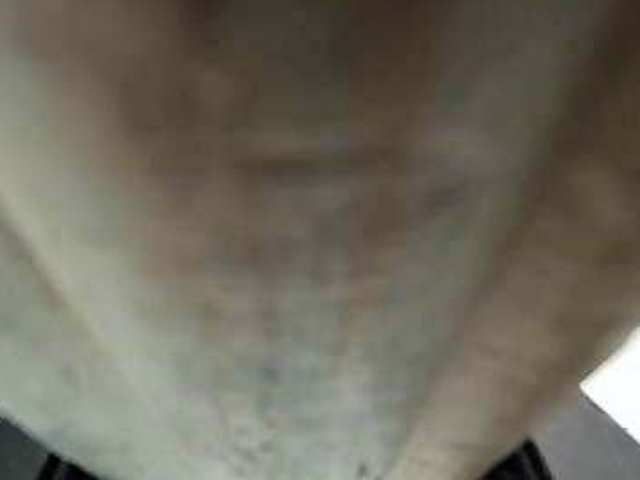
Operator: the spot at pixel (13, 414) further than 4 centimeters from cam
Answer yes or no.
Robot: yes
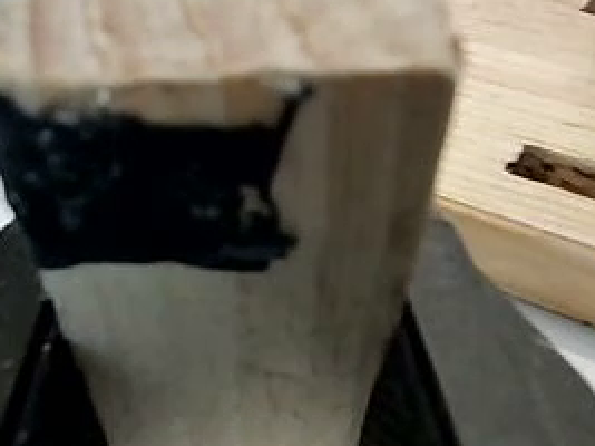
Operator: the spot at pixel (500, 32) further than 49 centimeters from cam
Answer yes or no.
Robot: no
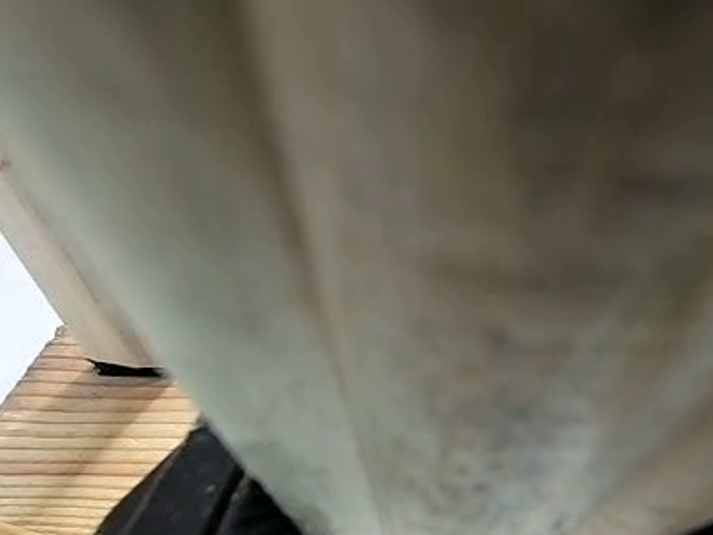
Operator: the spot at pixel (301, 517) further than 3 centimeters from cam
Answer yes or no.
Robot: yes
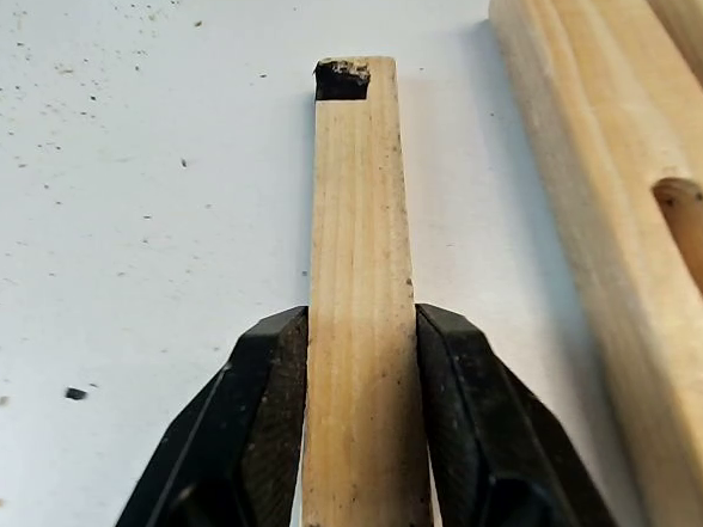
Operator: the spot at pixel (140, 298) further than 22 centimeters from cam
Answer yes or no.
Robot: no
